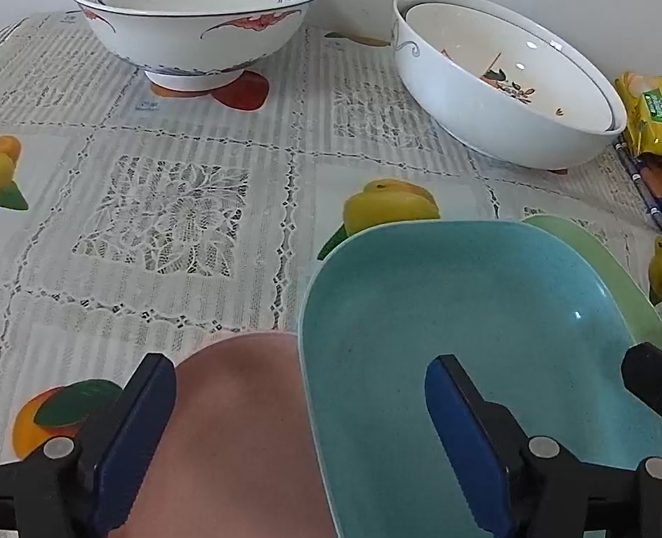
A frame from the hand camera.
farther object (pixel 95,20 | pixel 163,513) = Pixel 95,20
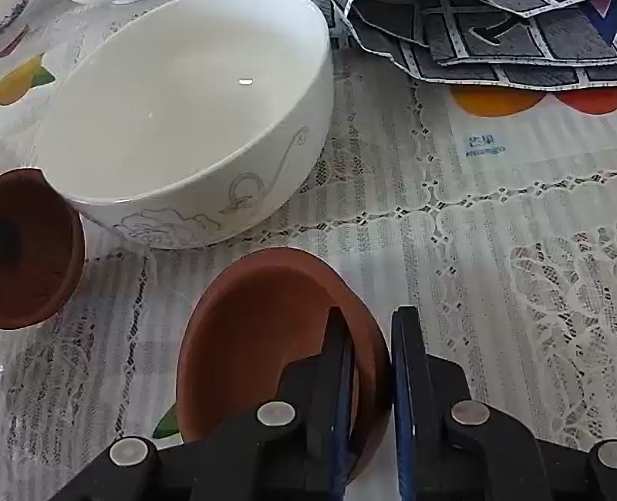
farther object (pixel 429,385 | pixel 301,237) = Pixel 301,237
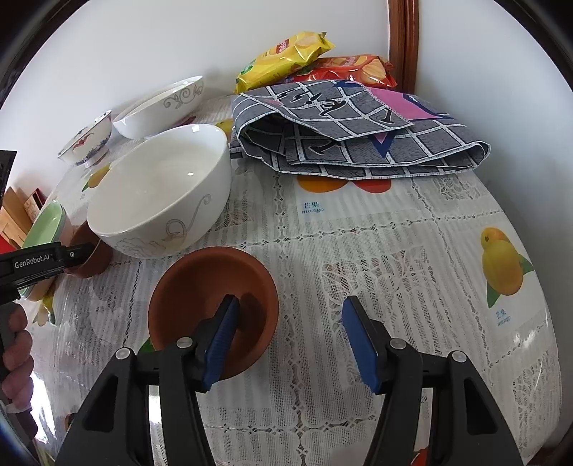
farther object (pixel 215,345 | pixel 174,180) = Pixel 174,180
